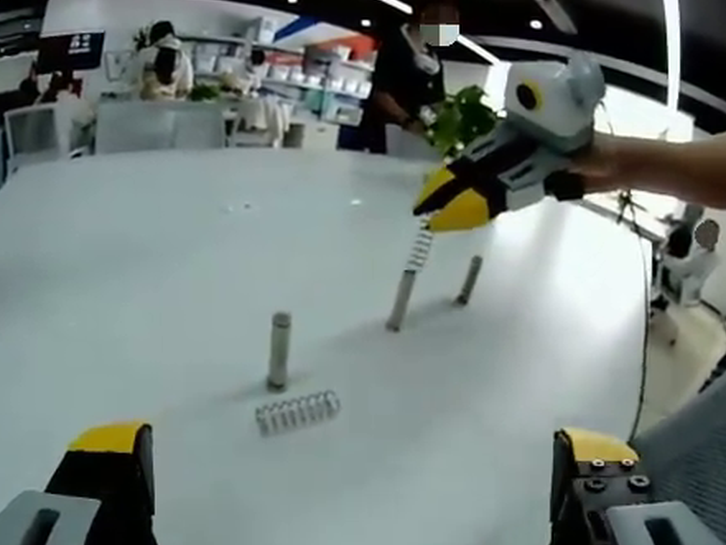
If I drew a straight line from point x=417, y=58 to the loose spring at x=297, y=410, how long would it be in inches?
64.4 in

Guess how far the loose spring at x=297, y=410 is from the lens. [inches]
8.2 in

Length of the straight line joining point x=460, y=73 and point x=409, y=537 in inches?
262.0 in

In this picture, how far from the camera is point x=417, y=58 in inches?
54.9 in

